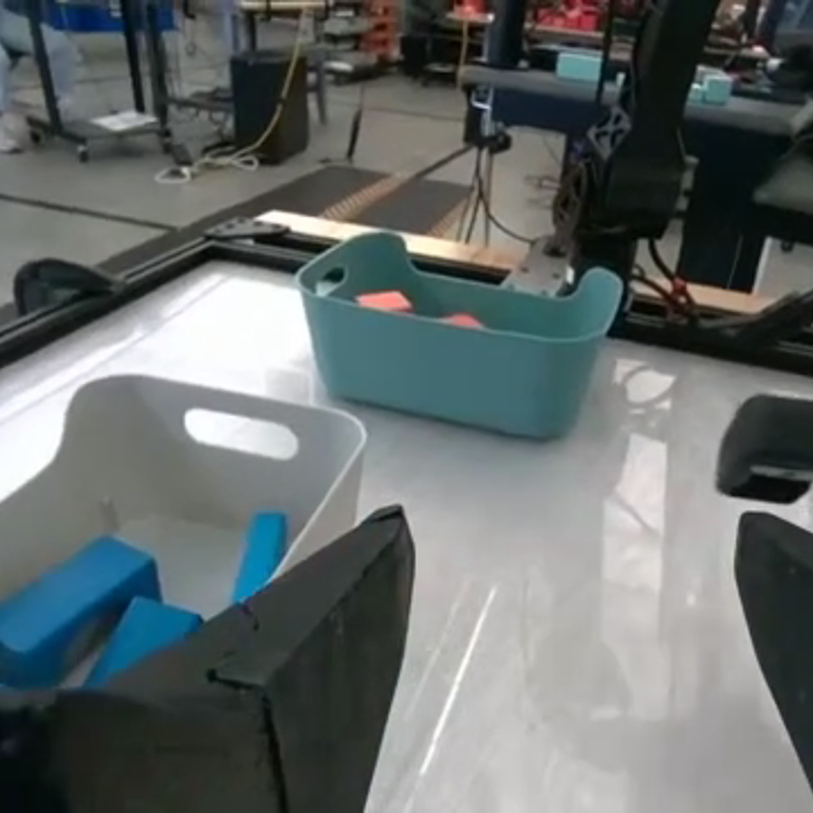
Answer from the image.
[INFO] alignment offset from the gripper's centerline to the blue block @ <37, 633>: left: 19.1 cm; down: 11.7 cm
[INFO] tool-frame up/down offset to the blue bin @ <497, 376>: down: 7.9 cm
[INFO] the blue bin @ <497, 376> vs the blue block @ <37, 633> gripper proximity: blue block
